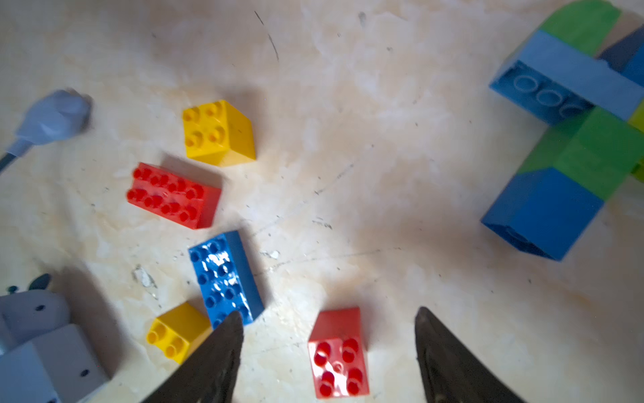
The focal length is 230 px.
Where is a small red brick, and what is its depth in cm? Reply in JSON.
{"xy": [337, 353], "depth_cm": 13.1}
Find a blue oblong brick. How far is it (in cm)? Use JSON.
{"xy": [225, 276], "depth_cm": 16.0}
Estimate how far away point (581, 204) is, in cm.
12.3
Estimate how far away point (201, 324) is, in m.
0.17
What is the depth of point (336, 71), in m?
0.18
